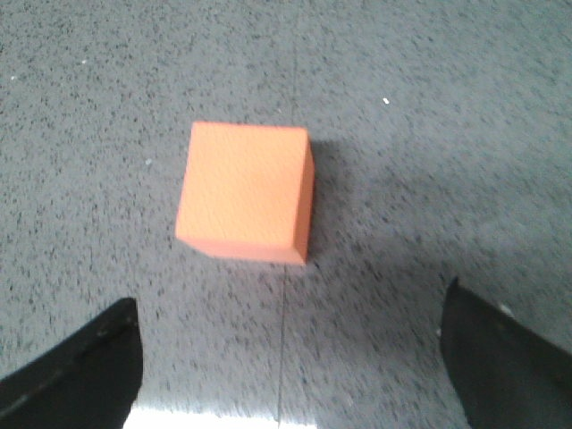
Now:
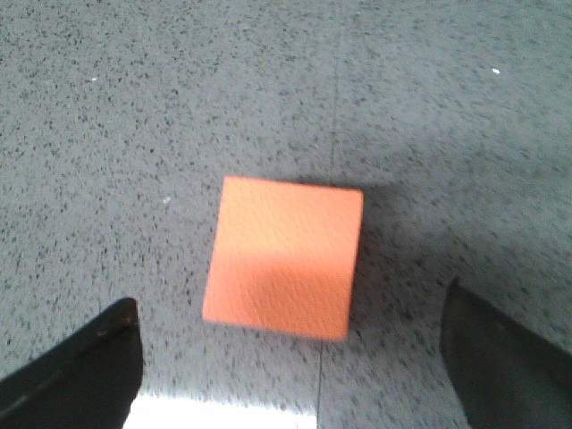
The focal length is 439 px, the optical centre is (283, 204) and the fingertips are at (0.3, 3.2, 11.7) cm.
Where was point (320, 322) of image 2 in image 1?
[272, 232]
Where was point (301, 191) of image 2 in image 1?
[256, 131]
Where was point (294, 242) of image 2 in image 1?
[250, 171]
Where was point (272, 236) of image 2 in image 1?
[232, 167]
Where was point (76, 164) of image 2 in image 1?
[69, 133]
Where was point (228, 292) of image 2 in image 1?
[196, 214]
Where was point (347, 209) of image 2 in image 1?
[294, 143]
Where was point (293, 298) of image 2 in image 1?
[250, 214]
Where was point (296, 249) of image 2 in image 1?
[252, 177]
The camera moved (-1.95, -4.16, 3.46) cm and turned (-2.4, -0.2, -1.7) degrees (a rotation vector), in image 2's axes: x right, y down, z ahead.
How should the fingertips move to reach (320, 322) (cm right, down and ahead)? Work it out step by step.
Same point in image 1: (272, 232)
Lens distortion: small
Without the rotation = (272, 232) rotated by (2.4, 0.2, 1.7) degrees = (273, 213)
Parallax in y = 213 − 322 = -109 px
Pixels from centre = 213 − 204 = 9 px
Depth = (focal length × move down − pixels from centre × move ahead) ÷ parallax = (439 × (-4.16) − 9 × 3.46) ÷ (-109) = (-1826.24 − 31.14) ÷ (-109) = -1857.38 ÷ (-109) = 17.0 cm
Right of the camera = (x − centre x) × depth ÷ focal length = (320 − 283) × 17.0 ÷ 439 = 1.4 cm
Down from the camera = (y − centre y) × depth ÷ focal length = (322 − 204) × 17.0 ÷ 439 = 4.6 cm
Offset = (right, down, depth) − fingertips = (1.4, 4.6, 17.0) − (0.3, 3.2, 11.7) = (1.1, 1.4, 5.3) cm
If I closed now, would that point be between the fingertips? no
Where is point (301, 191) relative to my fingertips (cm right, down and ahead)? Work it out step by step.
Same point in image 1: (256, 131)
Lens distortion: small
Without the rotation = (256, 131) rotated by (2.4, 0.2, 1.7) degrees = (260, 111)
Parallax in y = 111 − 191 = -80 px
Pixels from centre = 111 − 204 = -93 px
Depth = (focal length × move down − pixels from centre × move ahead) ÷ parallax = (439 × (-4.16) − (-93) × 3.46) ÷ (-80) = (-1826.24 − (-321.78)) ÷ (-80) = -1504.46 ÷ (-80) = 18.8 cm
Right of the camera = (x − centre x) × depth ÷ focal length = (301 − 283) × 18.8 ÷ 439 = 0.8 cm
Down from the camera = (y − centre y) × depth ÷ focal length = (191 − 204) × 18.8 ÷ 439 = -0.6 cm
Offset = (right, down, depth) − fingertips = (0.8, -0.6, 18.8) − (0.3, 3.2, 11.7) = (0.5, -3.8, 7.1) cm
If I closed now, would that point be between the fingertips? no
